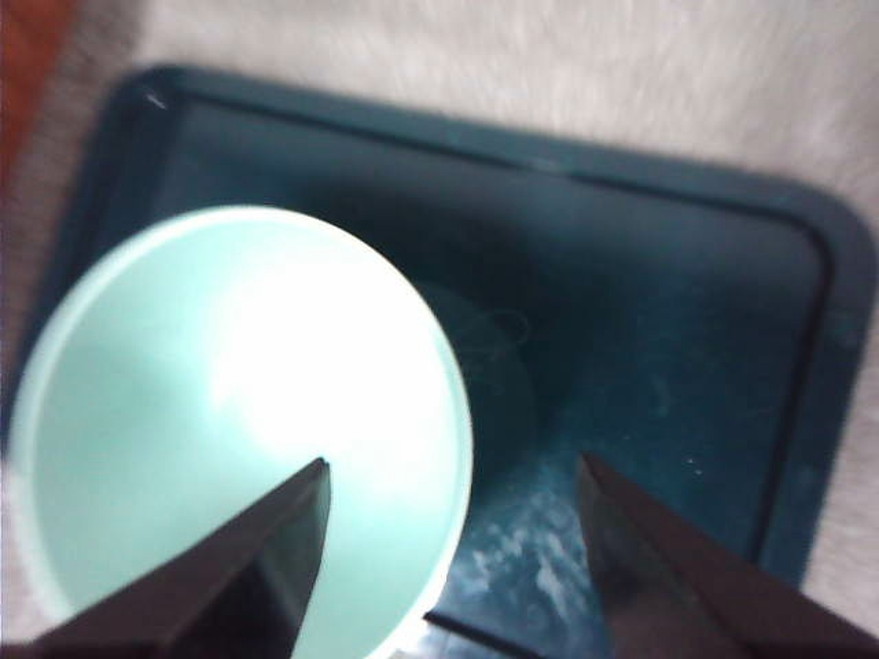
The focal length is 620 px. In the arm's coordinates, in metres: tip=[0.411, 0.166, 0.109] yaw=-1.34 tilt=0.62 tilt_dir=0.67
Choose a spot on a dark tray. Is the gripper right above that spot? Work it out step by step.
Dark tray: pixel (657, 315)
Spot straight below the gripper: (475, 472)
Gap right in the image ≈ 0.042 m
Gap up in the image ≈ 0.045 m
Image right, in the arm's axes = (cos(yaw), sin(yaw)) = (cos(-1.34), sin(-1.34)) = (0.229, -0.973)
Image up, in the arm's axes = (-sin(yaw), cos(yaw)) = (0.973, 0.229)
Move = gap right × image right + gap up × image up = 0.042 × (0.229, -0.973) + 0.045 × (0.973, 0.229) = (0.053, -0.031) m
Target = tip + move = (0.411, 0.166) + (0.053, -0.031) = (0.464, 0.135) m
Distance to move = √(0.053² + (-0.031)²) = 0.061 m
Lined up (within 0.02 m)? 0.061 ≥ 0.02, so no
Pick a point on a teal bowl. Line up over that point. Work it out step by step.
Teal bowl: pixel (242, 343)
Spot straight below the gripper: (475, 472)
Gap right in the image ≈ -0.089 m
Gap up in the image ≈ 0.038 m
Image right, in the arm's axes = (cos(yaw), sin(yaw)) = (cos(-1.34), sin(-1.34)) = (0.229, -0.973)
Image up, in the arm's axes = (-sin(yaw), cos(yaw)) = (0.973, 0.229)
Move = gap right × image right + gap up × image up = -0.089 × (0.229, -0.973) + 0.038 × (0.973, 0.229) = (0.017, 0.095) m
Target = tip + move = (0.411, 0.166) + (0.017, 0.095) = (0.428, 0.261) m
Distance to move = √(0.017² + 0.095²) = 0.097 m
Lined up already (within 0.02 m)? 0.097 ≥ 0.02, so no
